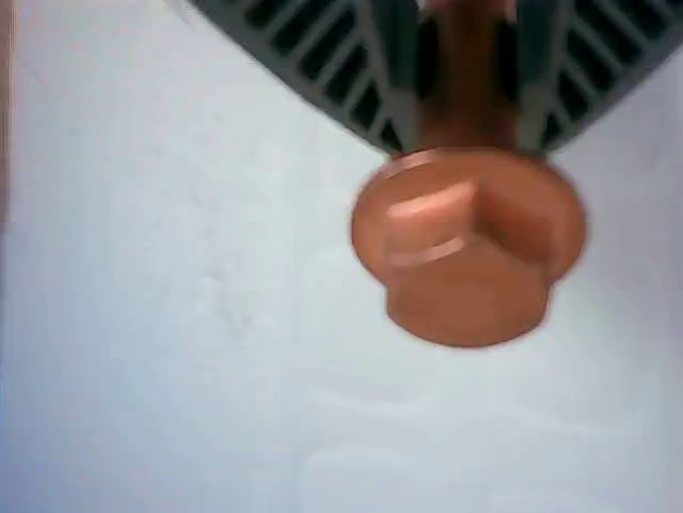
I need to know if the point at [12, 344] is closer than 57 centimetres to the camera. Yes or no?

Yes

